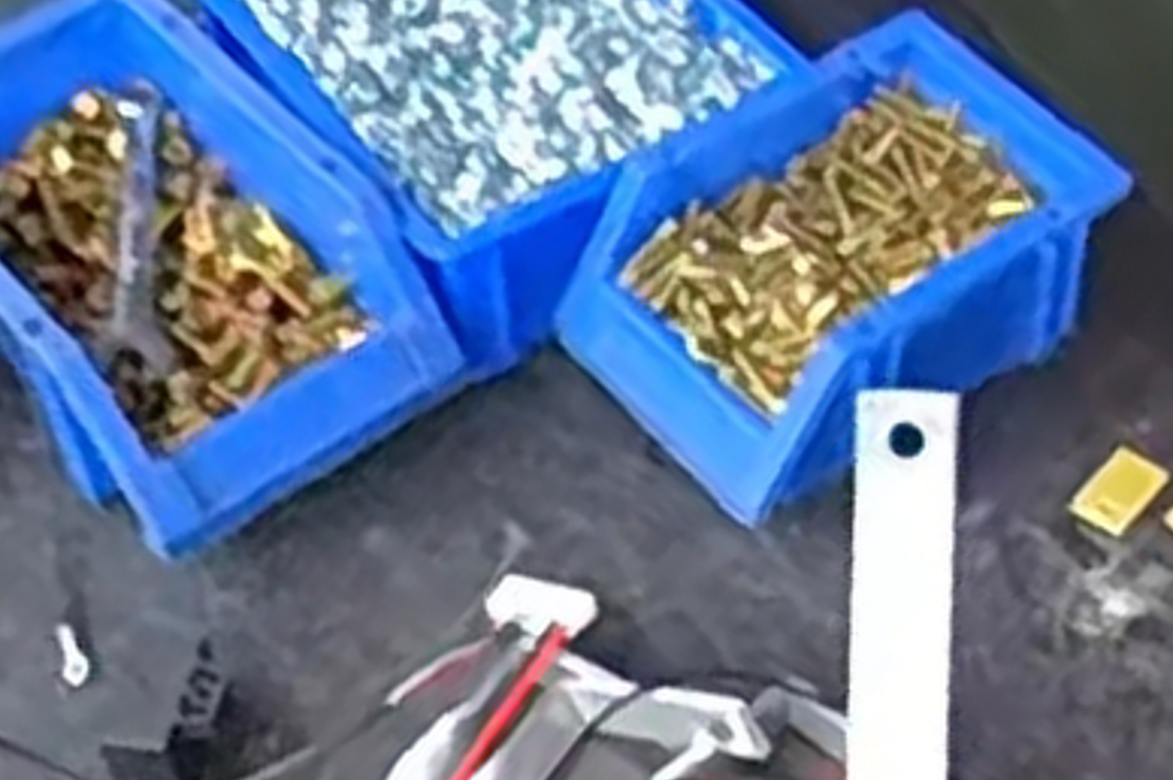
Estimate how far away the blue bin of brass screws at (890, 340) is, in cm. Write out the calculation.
Opposite edges: (613, 399), (1075, 126)
Actual span ~ 17.1 cm
Apparent span = sqrt((1075 - 613)**2 + (399 - 126)**2) = 537 px
Focal length ~ 2040 px
Depth = focal length * actual span / apparent span = 2040 * 17.1 / 537 = 65.0 cm
